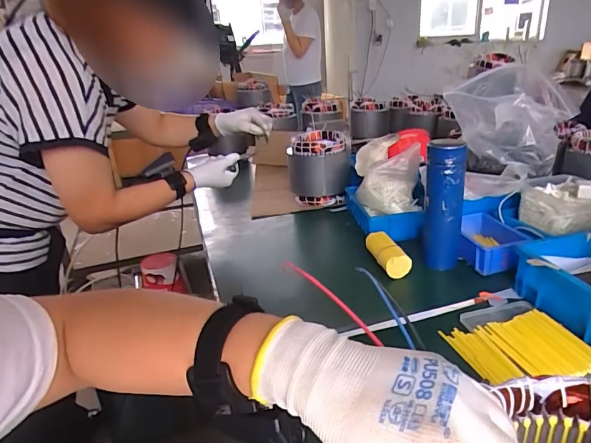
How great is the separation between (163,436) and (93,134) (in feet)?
3.292

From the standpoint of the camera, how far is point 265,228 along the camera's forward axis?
3.180 ft

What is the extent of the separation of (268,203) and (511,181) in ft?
2.009

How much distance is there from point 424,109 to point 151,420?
1412 millimetres

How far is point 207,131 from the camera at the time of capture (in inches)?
40.10

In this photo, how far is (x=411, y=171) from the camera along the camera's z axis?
34.97 inches

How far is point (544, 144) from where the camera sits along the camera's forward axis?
0.803 metres

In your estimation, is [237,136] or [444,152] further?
[237,136]

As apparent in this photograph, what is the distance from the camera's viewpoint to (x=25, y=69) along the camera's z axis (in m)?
0.650

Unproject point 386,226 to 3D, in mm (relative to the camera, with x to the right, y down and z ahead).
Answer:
(183, 9, 827)

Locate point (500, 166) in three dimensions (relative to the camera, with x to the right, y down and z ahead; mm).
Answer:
(425, -113, 839)

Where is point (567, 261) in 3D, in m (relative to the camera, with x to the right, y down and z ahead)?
(0.441, 0.065, 0.650)

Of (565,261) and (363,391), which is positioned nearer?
(363,391)

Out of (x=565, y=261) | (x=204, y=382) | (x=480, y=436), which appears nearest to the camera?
(x=480, y=436)

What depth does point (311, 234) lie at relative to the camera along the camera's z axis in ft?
3.113

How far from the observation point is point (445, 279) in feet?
2.446

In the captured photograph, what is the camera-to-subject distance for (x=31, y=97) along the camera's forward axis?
0.660 meters

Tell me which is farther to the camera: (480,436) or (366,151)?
(366,151)

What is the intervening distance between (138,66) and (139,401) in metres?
1.004

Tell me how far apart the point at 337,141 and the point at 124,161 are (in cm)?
55.8

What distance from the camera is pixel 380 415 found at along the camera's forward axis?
0.205m

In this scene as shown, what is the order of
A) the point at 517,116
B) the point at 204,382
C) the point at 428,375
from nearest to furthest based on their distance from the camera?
the point at 428,375 → the point at 204,382 → the point at 517,116

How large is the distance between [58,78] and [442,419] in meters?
0.706
